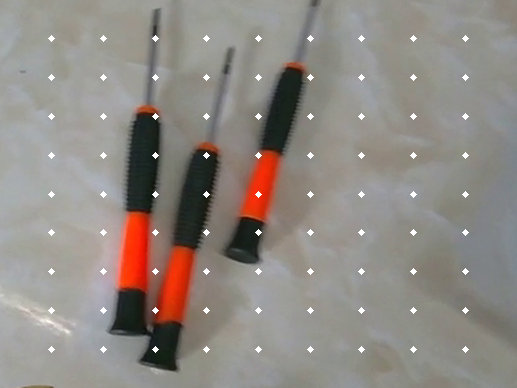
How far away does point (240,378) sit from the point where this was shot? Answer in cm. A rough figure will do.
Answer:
~21 centimetres
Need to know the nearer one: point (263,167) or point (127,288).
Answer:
point (127,288)
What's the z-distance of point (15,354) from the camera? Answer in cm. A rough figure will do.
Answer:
~19 centimetres
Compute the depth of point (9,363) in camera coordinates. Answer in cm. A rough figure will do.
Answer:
~19 centimetres
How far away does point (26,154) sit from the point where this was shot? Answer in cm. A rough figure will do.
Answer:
~21 centimetres
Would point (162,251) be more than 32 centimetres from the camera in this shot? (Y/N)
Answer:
N
